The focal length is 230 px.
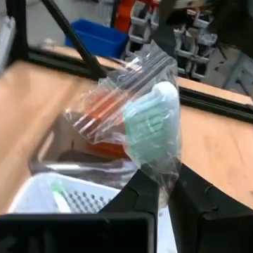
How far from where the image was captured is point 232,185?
44.2 cm

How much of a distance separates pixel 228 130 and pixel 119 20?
7.890 feet

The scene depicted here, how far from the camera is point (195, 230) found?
0.061m

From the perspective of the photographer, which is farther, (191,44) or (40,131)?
(191,44)

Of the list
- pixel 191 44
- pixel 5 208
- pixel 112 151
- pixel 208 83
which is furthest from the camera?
pixel 208 83

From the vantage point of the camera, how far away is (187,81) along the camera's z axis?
0.765 meters

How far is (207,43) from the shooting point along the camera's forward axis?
80.65 inches

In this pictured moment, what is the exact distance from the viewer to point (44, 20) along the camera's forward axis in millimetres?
3097

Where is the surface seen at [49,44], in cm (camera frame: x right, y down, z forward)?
(-25.0, -26.7, 74.6)

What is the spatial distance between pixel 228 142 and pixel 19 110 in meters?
0.486

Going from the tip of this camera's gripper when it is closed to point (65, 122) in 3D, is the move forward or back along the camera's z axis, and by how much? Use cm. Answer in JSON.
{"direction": "forward", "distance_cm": 27.3}

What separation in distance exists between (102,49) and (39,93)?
174.5 centimetres

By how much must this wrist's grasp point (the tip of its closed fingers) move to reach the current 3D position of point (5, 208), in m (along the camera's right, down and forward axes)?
(-0.180, 0.093, 0.208)

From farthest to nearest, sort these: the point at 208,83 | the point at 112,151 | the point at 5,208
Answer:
the point at 208,83
the point at 112,151
the point at 5,208

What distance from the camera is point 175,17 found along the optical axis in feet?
0.695

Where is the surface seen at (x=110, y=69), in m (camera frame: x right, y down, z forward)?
(-0.048, -0.169, 0.681)

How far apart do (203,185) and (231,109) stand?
655mm

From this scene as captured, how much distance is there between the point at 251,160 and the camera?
515 mm

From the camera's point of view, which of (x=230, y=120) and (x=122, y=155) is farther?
(x=230, y=120)

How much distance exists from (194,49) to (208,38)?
0.514 feet

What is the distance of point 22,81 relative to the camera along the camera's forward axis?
22.14 inches

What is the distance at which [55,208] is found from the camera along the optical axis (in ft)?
0.876

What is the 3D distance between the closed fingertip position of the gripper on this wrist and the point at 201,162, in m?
0.399

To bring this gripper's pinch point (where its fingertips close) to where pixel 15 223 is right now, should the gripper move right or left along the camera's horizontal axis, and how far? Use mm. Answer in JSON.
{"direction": "left", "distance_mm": 33}

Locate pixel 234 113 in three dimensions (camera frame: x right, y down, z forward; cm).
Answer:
(31.5, -3.8, 64.5)

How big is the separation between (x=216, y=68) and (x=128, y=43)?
1.658 meters

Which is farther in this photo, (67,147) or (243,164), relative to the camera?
(243,164)
